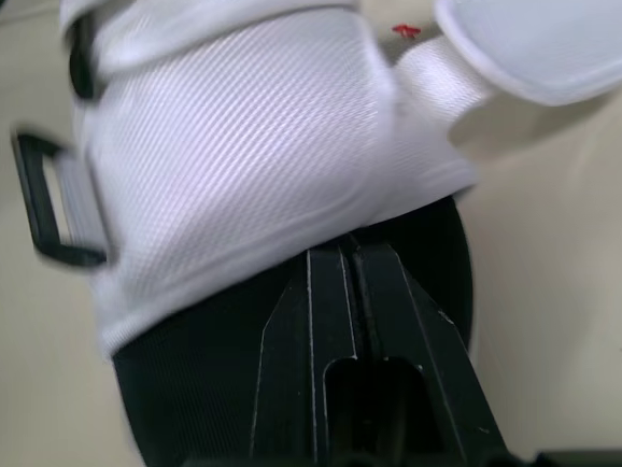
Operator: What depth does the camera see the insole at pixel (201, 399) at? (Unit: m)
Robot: 0.090 m.
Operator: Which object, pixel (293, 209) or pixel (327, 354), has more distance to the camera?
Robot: Pixel (293, 209).
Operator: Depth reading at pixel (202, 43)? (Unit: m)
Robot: 0.095 m.
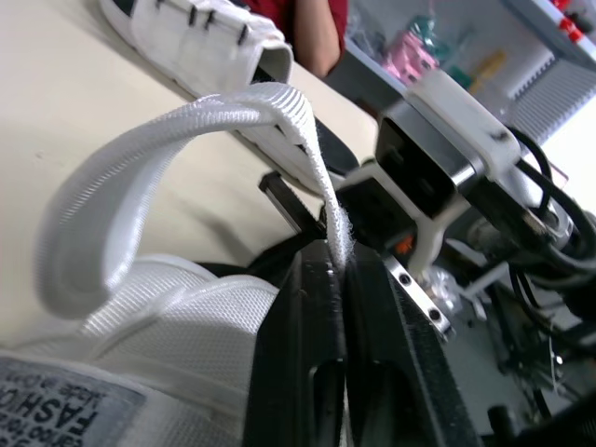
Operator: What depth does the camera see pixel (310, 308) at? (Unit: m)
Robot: 0.064 m.
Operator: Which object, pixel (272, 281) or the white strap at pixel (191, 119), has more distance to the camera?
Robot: Pixel (272, 281).
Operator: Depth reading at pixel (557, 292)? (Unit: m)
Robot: 0.298 m.
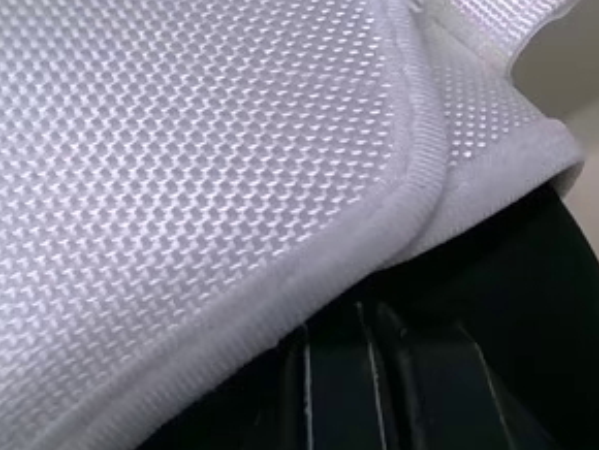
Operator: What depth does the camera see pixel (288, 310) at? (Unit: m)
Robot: 0.081 m.
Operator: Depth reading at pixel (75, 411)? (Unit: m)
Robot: 0.077 m.
